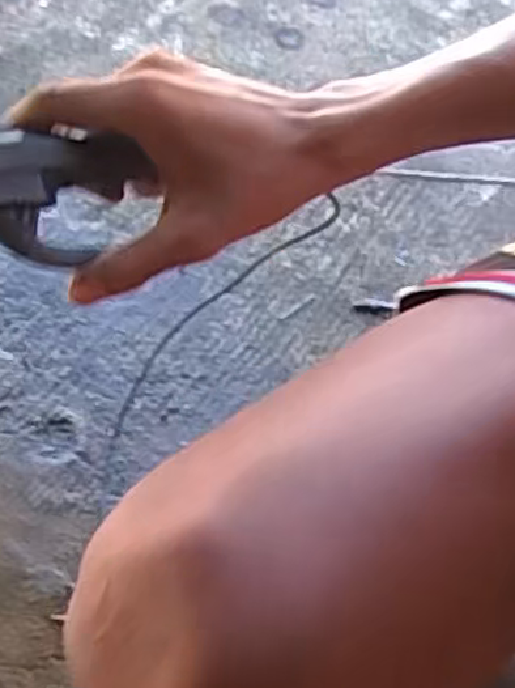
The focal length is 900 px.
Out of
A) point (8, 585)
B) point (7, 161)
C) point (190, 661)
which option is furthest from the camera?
point (8, 585)

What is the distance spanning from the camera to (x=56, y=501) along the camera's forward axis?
74.7cm

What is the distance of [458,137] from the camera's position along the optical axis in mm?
412

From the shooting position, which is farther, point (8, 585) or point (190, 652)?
point (8, 585)

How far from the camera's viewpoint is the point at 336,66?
3.284 ft

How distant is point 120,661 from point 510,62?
0.962 ft

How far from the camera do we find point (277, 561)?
0.26 metres

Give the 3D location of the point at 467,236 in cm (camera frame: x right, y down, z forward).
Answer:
(20.6, -10.6, 87.7)

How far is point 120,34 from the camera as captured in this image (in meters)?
1.00

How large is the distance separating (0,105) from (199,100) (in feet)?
2.09

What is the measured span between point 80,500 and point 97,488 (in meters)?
0.02

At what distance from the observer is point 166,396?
2.605 feet

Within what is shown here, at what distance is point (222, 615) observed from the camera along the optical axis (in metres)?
0.26

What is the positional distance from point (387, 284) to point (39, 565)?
40.3cm

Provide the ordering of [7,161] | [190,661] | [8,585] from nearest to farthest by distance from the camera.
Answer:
[190,661], [7,161], [8,585]

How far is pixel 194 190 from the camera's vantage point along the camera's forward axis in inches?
15.32

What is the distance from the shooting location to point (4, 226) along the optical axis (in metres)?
0.38

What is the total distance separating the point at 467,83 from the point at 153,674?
278 millimetres

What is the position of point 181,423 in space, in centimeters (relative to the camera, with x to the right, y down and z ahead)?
(-6.6, 6.8, 78.0)

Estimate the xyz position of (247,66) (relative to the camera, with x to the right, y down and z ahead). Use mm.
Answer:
(-10, -307, 991)

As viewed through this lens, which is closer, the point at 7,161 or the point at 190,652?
the point at 190,652

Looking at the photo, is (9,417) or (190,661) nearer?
(190,661)

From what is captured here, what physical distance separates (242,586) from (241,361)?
55.8 centimetres
